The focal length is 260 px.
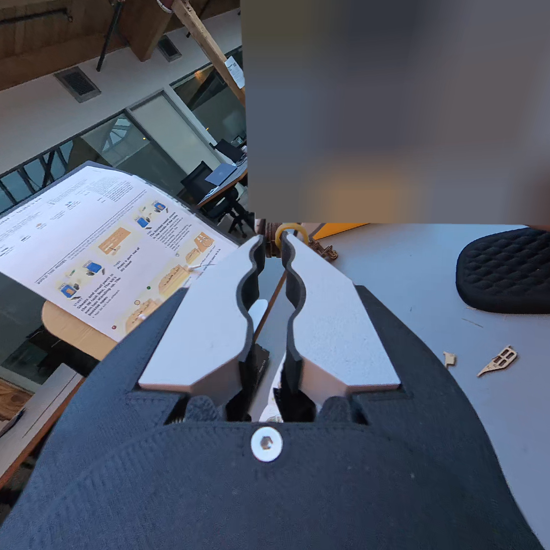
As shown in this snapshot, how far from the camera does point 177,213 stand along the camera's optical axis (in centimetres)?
57.3

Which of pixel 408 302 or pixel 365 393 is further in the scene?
pixel 408 302

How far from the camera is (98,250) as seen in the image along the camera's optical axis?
0.484m

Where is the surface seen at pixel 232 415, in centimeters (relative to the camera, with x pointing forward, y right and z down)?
(45.1, -7.1, 22.9)

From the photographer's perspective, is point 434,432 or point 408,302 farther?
point 408,302

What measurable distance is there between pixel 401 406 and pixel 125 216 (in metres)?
0.586

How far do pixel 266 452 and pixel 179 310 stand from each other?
0.162 ft

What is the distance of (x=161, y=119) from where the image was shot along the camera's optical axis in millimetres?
4688

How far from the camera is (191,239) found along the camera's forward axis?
1.875 feet

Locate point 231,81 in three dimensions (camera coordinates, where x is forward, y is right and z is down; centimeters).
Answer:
(421.5, -72.2, -323.0)

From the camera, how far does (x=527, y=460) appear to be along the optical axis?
239mm

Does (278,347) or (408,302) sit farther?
(278,347)

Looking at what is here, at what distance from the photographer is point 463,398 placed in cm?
6.3

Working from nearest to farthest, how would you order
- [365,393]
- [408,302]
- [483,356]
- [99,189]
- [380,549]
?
[380,549] → [365,393] → [483,356] → [408,302] → [99,189]

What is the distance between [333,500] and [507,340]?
0.359 metres

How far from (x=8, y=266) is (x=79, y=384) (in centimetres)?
124.8

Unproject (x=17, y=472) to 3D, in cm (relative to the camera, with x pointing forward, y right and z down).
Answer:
(269.0, -250.4, 189.9)

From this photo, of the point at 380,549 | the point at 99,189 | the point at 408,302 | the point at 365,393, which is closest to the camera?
the point at 380,549

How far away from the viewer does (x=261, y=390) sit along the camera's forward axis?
1.591ft

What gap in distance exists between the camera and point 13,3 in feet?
7.742

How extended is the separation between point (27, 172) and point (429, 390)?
188.77 inches

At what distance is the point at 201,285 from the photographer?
97 millimetres

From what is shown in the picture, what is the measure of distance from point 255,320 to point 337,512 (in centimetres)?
60.3
